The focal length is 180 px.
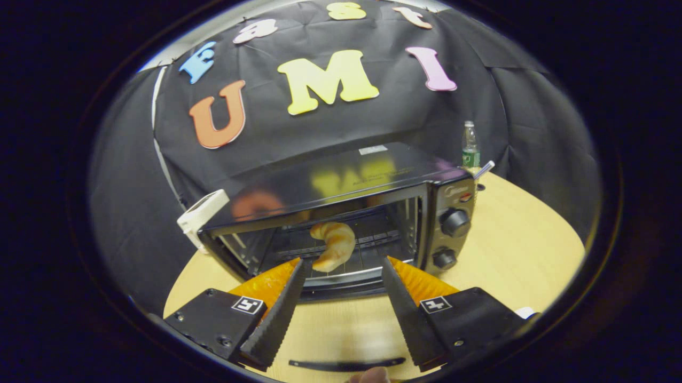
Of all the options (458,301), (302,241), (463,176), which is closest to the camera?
(458,301)

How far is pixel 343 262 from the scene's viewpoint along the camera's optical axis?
0.806ft

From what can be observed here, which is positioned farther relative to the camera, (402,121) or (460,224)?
(402,121)

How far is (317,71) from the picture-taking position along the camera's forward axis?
0.507 meters

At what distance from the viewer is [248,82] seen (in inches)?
18.81

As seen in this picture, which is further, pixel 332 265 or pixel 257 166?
pixel 257 166

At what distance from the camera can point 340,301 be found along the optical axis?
0.229 m

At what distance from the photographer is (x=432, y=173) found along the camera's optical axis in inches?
6.48

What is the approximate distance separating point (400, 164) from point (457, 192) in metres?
0.088

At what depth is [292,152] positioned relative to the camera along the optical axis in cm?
61.3

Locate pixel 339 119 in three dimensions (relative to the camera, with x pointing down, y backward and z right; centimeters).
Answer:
(-30.4, -58.3, -0.6)

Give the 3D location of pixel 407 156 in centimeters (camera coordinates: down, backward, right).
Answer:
(-6.0, -23.6, 9.9)

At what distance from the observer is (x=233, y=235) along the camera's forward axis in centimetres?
19.9

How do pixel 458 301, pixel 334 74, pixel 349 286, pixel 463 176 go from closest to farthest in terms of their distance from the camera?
pixel 458 301, pixel 463 176, pixel 349 286, pixel 334 74

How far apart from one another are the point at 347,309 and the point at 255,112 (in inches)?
29.18

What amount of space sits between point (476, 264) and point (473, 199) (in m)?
0.180

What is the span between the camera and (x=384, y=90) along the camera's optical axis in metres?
0.536

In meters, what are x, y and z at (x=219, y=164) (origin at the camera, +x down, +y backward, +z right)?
(-0.133, -0.573, -0.509)

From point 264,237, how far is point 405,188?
0.258 m

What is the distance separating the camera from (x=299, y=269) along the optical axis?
0.411 feet

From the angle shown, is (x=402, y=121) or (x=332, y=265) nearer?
(x=332, y=265)

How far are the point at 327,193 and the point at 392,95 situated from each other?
1.972 ft

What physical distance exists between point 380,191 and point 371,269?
0.478ft
